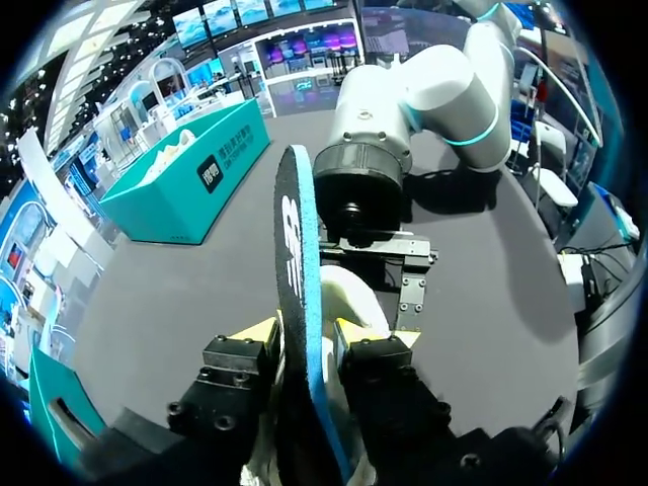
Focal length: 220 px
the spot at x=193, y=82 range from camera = 346 cm
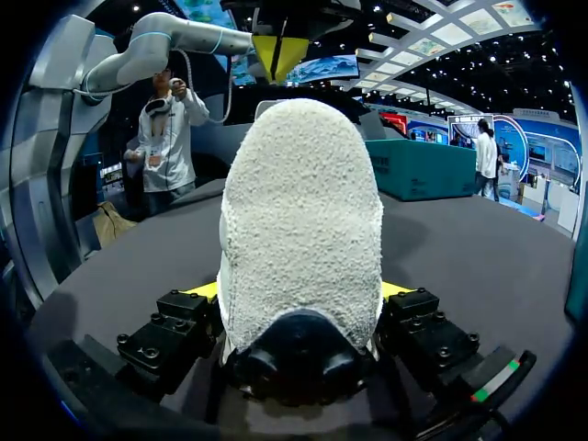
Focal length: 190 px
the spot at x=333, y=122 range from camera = 7 cm
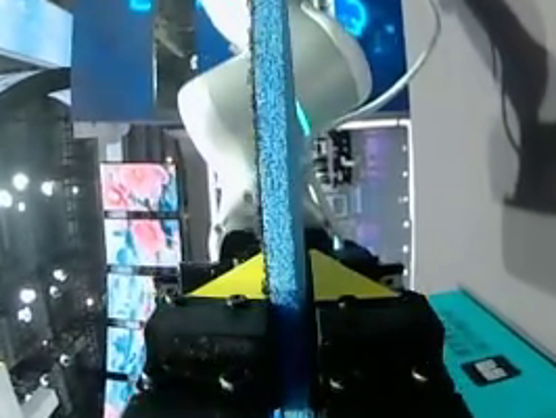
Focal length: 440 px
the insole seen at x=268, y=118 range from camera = 9 cm
